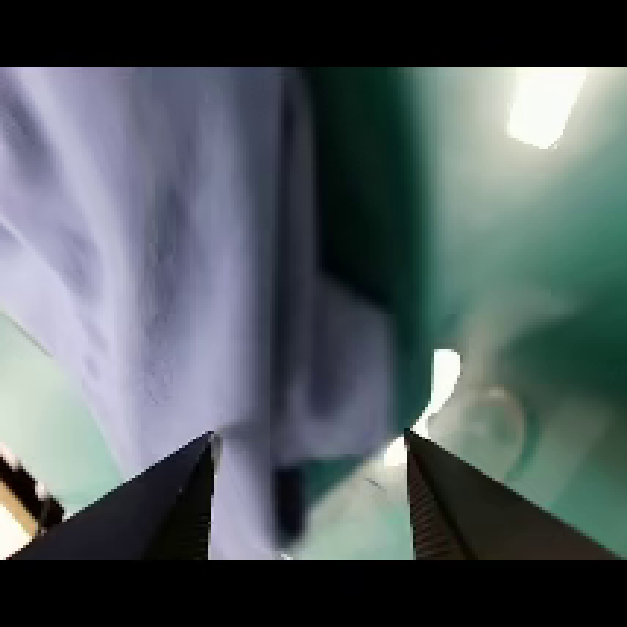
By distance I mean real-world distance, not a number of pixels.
Estimate the distance that separates point (575,449) and point (101,534).
approx 10.7 cm
Say how far point (578,534) is from point (367,150).
~8.9 cm
Which is farther out, point (101,534) or point (288,244)?
Point (288,244) is further.
Depth reading at point (484,481)?
13.5 cm from the camera.
Give the depth of point (575,449) relative to the camera.
It's about 15.7 cm away.
